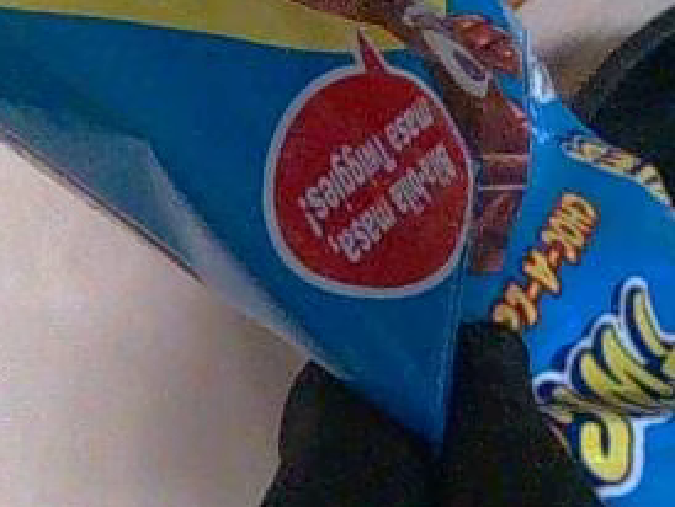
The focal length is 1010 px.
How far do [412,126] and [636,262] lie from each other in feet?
0.22

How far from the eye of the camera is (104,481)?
63.4cm

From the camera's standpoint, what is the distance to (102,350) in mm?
653

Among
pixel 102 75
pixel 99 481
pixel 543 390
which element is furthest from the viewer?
pixel 99 481

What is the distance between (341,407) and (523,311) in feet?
0.18

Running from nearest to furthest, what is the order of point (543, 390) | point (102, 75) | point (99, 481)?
point (102, 75)
point (543, 390)
point (99, 481)

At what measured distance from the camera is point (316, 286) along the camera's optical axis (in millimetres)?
74

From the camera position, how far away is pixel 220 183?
7.1cm

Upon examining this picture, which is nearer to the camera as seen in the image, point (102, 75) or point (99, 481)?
point (102, 75)

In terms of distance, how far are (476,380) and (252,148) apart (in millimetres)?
25

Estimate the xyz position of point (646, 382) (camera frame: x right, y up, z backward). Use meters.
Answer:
(0.041, -0.017, -0.132)

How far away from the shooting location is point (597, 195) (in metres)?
0.14

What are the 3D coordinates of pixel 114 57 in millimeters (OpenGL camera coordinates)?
(-15, 13, -69)

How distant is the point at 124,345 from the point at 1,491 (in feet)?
0.40

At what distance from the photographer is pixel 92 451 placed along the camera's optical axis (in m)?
0.64

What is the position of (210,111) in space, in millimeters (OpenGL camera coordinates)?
(-9, 10, -71)

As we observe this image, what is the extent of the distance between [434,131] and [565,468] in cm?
3.1

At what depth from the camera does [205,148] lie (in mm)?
70

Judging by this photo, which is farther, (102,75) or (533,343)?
(533,343)

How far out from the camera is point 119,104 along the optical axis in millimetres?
68

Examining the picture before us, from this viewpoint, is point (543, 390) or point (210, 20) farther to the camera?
point (543, 390)

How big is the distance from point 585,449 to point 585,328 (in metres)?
0.02

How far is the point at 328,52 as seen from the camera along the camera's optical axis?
8.2cm
